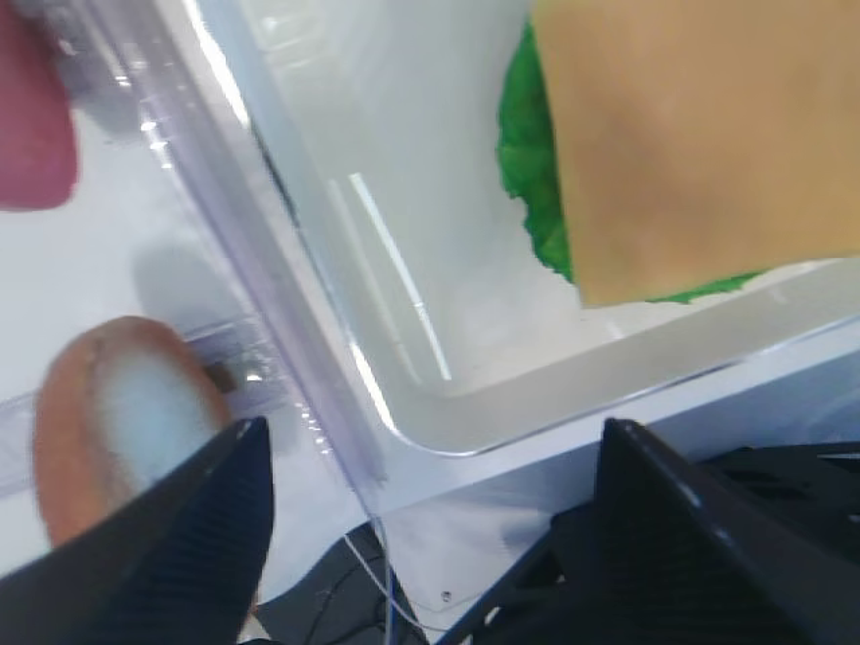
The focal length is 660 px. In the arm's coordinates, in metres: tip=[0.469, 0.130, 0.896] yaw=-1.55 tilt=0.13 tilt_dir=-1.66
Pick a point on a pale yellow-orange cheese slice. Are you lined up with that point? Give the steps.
Pale yellow-orange cheese slice: at (706, 114)
Where the gripper would land: (389, 249)
Offset right in the image ~ 0.083 m
Offset up in the image ~ 0.048 m
Image right, in the arm's axes = (cos(yaw), sin(yaw)) = (cos(-1.55), sin(-1.55)) = (0.021, -1.000)
Image up, in the arm's axes = (-sin(yaw), cos(yaw)) = (1.000, 0.021)
Move = offset right * image right + offset up * image up = 0.083 * (0.021, -1.000) + 0.048 * (1.000, 0.021) = (0.050, -0.082) m
New position = tip + move = (0.469, 0.130) + (0.050, -0.082) = (0.519, 0.048) m
Distance to move = sqrt(0.050**2 + (-0.082)**2) = 0.096 m
Lined up (within 0.02 m)? 0.096 >= 0.02, so no
